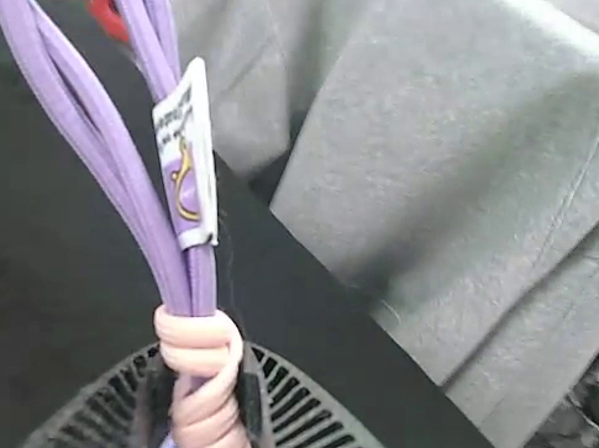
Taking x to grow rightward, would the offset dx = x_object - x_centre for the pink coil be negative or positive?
negative

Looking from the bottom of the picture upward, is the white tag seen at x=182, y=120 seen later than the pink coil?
yes

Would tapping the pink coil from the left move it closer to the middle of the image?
yes

